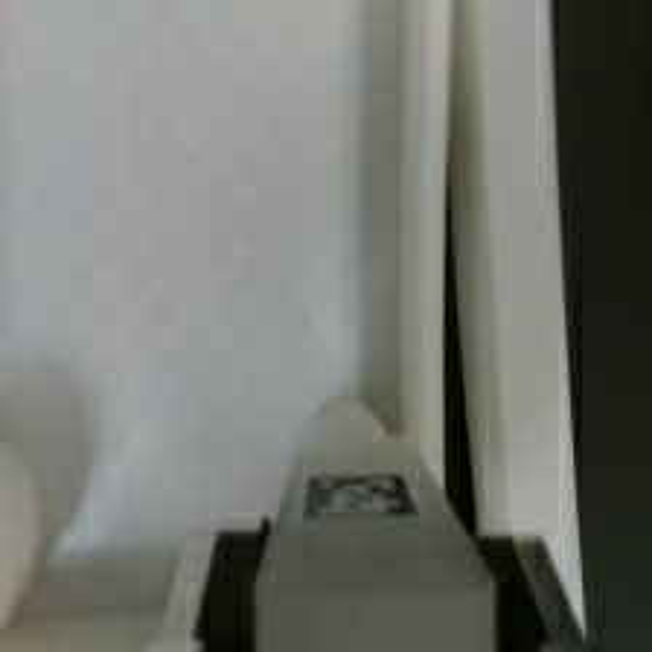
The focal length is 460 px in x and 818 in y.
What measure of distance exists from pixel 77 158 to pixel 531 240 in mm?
134

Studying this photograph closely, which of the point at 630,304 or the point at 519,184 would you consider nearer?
the point at 519,184

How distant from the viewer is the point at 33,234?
0.141m

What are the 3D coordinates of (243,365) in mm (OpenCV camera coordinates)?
(-28, 8, 147)

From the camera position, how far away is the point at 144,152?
0.143m

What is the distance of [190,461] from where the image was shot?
0.147 m

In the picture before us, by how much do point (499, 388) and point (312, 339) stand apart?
0.186ft

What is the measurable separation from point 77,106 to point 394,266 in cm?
10.2

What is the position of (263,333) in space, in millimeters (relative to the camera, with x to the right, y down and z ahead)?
(-22, 2, 147)

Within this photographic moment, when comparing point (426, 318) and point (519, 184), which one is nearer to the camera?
point (519, 184)

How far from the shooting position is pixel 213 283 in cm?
14.6

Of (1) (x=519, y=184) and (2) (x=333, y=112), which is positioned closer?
(1) (x=519, y=184)

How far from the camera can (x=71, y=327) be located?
0.143 m

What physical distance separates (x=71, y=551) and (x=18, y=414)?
29 millimetres

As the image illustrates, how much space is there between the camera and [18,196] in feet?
0.462

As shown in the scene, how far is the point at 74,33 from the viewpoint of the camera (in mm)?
140

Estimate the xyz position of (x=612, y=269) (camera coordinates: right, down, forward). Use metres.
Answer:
(0.096, -0.010, 0.157)

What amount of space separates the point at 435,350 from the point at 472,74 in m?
0.050

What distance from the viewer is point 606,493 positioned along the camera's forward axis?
161mm

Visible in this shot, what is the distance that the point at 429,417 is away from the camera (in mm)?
149

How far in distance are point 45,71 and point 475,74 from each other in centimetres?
12.7
